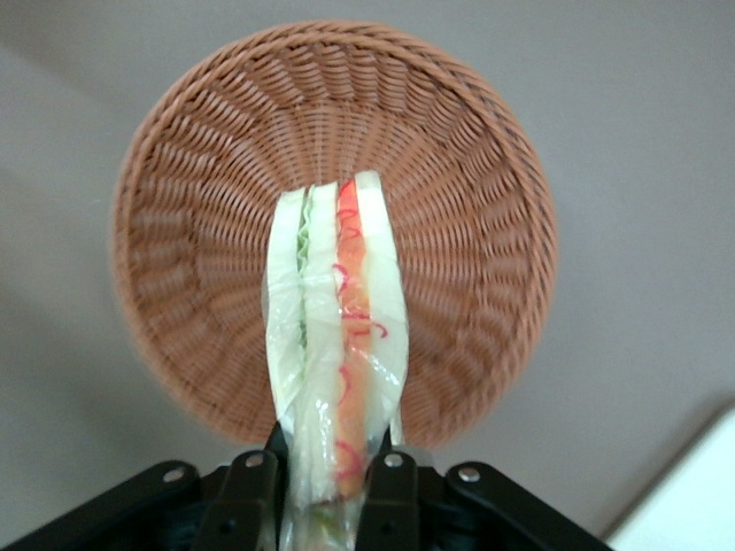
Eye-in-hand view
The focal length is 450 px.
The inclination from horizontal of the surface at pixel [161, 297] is 58 degrees.
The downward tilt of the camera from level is 81 degrees.
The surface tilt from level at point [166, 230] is 57 degrees.
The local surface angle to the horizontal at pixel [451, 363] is 56 degrees.
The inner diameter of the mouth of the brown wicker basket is 268 mm.
